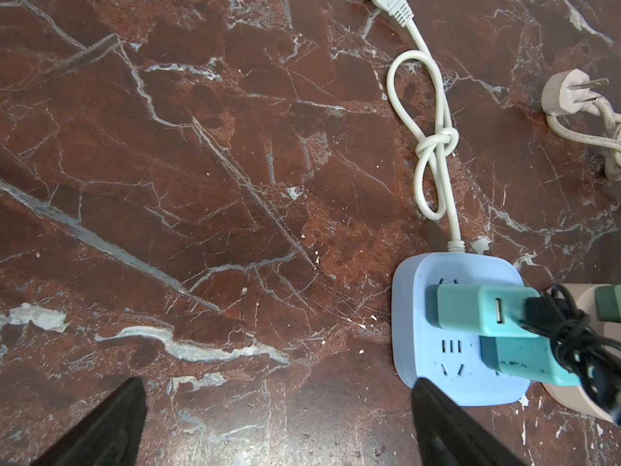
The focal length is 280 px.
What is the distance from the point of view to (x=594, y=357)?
0.436ft

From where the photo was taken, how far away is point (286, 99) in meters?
0.23

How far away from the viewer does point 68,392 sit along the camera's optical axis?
15.1 centimetres

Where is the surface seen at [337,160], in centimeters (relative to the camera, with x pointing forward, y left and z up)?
(23.2, -2.1, 5.6)

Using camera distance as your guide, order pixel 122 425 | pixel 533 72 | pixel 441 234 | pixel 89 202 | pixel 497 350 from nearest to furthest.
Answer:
pixel 122 425 → pixel 89 202 → pixel 497 350 → pixel 441 234 → pixel 533 72

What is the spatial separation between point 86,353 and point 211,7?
0.26 meters

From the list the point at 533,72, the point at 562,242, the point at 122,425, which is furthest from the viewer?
the point at 533,72

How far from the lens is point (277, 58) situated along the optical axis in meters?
0.23

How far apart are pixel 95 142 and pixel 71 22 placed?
87 millimetres

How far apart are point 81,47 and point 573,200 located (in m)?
0.45

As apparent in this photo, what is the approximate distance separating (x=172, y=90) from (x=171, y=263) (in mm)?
122

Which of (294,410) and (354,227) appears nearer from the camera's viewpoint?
(294,410)

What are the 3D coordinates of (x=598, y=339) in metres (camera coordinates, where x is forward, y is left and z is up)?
(0.136, -0.125, -0.044)

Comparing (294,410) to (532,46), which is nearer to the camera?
(294,410)

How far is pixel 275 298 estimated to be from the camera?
199mm

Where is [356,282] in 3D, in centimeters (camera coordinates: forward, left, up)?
(22.0, -3.4, -3.6)

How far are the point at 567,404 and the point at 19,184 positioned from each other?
0.44 m

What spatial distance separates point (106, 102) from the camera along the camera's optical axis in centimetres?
18.3

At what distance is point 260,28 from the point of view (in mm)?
230

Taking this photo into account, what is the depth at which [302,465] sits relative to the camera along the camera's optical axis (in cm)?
18.7

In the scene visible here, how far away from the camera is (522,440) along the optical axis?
24.4cm

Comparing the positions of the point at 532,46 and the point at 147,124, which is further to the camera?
the point at 532,46

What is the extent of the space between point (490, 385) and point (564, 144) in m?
0.25
